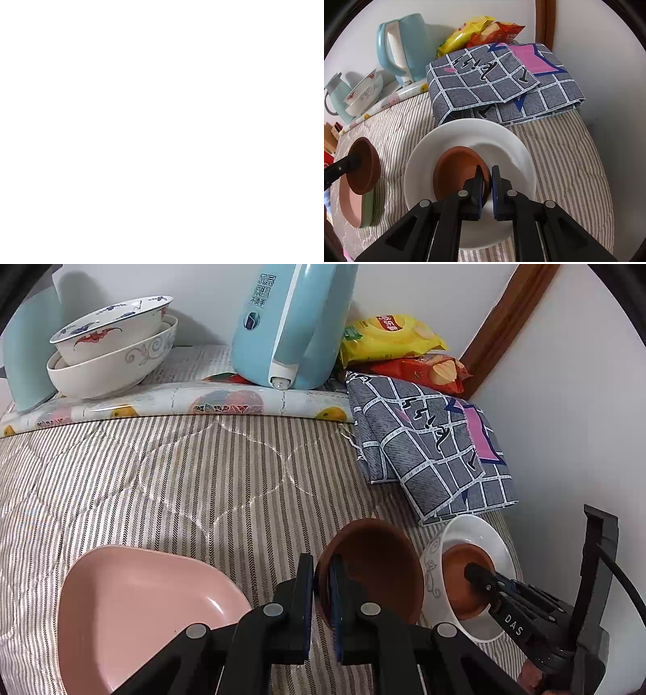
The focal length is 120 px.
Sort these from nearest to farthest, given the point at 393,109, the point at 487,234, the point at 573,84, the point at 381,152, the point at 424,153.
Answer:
the point at 487,234 < the point at 424,153 < the point at 573,84 < the point at 381,152 < the point at 393,109

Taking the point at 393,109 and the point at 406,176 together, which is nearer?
the point at 406,176

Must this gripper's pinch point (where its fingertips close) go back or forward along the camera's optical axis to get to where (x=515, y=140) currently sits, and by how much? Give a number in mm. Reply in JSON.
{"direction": "back", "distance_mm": 21}

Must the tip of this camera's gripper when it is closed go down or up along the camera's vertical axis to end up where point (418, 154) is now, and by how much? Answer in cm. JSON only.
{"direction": "up", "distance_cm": 1.9}

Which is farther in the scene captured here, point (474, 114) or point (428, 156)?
point (474, 114)

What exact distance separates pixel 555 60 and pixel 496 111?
6.65 inches

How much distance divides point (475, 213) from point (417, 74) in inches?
12.63

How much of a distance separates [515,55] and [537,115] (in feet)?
0.384

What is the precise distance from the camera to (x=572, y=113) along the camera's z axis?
0.615 feet

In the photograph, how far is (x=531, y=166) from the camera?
94 mm

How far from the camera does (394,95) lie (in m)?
0.235

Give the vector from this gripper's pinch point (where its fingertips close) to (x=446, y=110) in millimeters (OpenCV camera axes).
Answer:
(-50, -68, 9)

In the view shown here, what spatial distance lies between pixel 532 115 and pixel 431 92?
6.27 inches

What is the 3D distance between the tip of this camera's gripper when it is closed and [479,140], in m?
0.035

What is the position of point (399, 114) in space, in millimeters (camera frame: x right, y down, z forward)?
(-206, -54, 234)

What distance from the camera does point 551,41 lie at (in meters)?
0.297

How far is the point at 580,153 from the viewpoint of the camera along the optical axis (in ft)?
0.493

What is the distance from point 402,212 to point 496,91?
0.238m

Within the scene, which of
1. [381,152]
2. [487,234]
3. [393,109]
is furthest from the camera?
[393,109]

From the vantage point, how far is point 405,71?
0.215m

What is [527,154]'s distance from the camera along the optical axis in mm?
99

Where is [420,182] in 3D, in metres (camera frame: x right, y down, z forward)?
(-0.069, 0.047, 0.108)

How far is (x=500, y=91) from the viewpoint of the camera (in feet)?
0.603

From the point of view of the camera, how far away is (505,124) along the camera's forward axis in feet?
0.606

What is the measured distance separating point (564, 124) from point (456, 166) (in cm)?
17.5

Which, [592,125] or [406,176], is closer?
[406,176]

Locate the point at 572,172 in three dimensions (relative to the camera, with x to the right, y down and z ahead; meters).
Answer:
(0.117, 0.049, 0.138)
